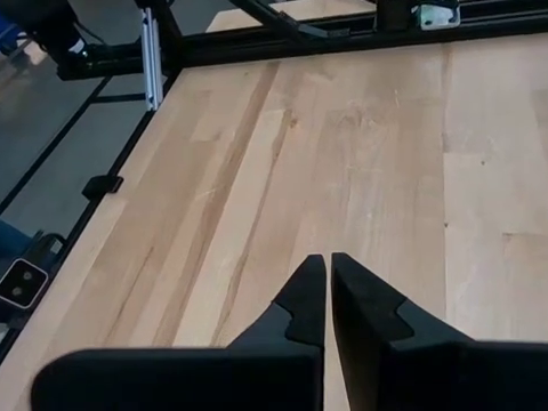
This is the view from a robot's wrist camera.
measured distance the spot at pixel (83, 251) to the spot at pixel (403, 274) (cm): 36
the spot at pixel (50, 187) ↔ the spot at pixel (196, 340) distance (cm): 198
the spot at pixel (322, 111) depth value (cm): 48
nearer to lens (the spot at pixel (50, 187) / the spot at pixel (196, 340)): spot at pixel (196, 340)
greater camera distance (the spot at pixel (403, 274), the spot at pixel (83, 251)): spot at pixel (83, 251)
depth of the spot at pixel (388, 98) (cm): 46
